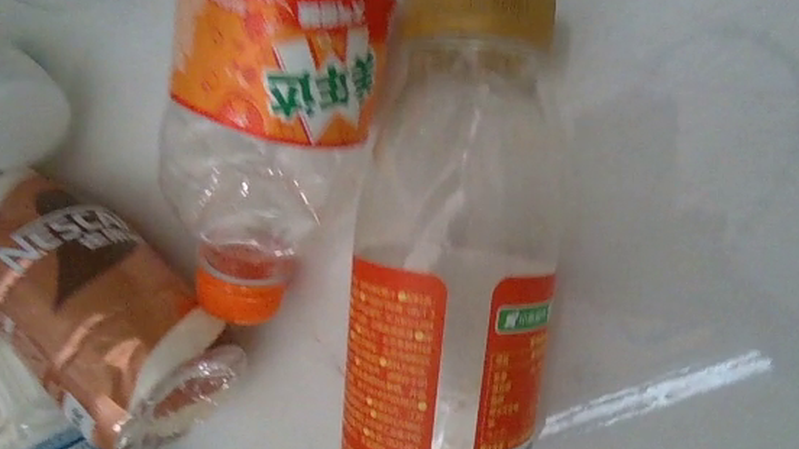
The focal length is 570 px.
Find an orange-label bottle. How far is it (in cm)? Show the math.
Pixel: (281, 49)
Edge pixels: (177, 31), (378, 75)
Size in the image = sqrt((378 - 177)^2 + (75 - 31)^2) = 206 px
Physical size: about 5.4 cm
Depth = focal length * physical size / size in the image = 570 * 5.4 / 206 = 14.9 cm
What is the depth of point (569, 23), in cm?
16.2
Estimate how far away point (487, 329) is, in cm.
14.1
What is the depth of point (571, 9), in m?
0.16
